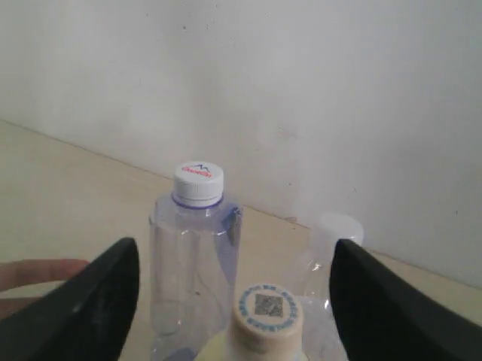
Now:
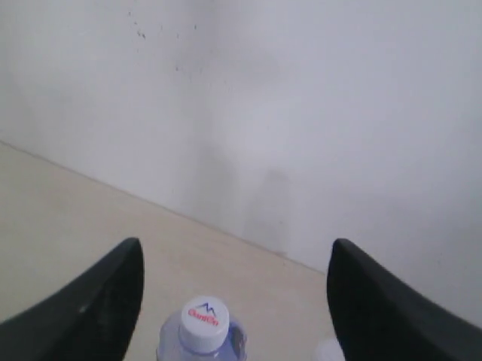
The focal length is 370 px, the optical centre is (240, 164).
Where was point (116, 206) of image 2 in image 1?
[126, 178]
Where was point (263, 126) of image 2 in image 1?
[269, 80]
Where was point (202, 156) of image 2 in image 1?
[211, 120]
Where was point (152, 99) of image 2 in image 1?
[162, 65]
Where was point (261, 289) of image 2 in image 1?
[270, 247]
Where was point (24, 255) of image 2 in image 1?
[34, 213]
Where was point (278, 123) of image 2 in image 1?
[284, 75]
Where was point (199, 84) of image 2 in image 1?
[207, 44]
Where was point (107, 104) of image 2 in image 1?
[120, 76]
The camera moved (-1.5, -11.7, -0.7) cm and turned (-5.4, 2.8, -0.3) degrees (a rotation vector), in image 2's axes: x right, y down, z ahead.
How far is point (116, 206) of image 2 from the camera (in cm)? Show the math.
In image 1: (126, 178)
Lens distortion: small
Corrected for the turn = (126, 178) rotated by (5.4, -2.8, 0.3) degrees = (106, 142)
Disparity in y = 142 - 206 = -64 px
Pixels from centre = 142 - 164 = -22 px
Depth = (focal length * move down - pixels from centre * move ahead) / disparity = (370 * (-11.7) - (-22) * (-0.7)) / (-64) = (-4329 - 15.4) / (-64) = -4344.4 / (-64) = 67.9 cm
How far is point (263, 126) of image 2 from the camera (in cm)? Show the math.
In image 1: (269, 80)
Lens distortion: small
Corrected for the turn = (269, 80) rotated by (5.4, -2.8, 0.3) degrees = (252, 43)
Disparity in y = 43 - 126 = -83 px
Pixels from centre = 43 - 164 = -121 px
Depth = (focal length * move down - pixels from centre * move ahead) / disparity = (370 * (-11.7) - (-121) * (-0.7)) / (-83) = (-4329 - 84.7) / (-83) = -4413.7 / (-83) = 53.2 cm
